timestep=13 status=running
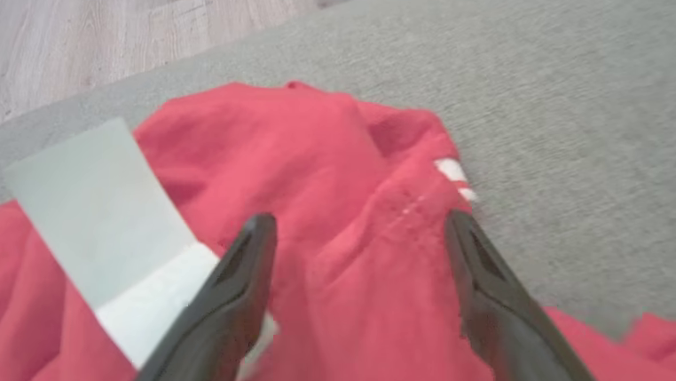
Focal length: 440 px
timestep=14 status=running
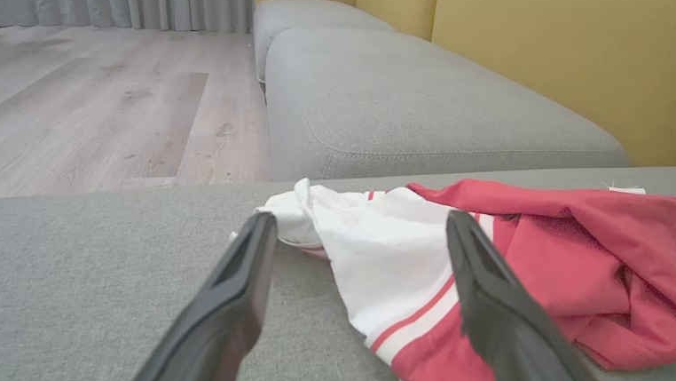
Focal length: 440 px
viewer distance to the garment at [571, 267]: 24cm
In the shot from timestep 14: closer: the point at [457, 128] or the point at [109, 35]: the point at [457, 128]
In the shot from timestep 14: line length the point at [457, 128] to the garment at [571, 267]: 45cm
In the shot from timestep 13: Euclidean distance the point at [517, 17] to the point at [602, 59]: 5cm
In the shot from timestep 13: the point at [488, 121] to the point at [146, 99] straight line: 18cm
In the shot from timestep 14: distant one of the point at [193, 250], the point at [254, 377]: the point at [193, 250]
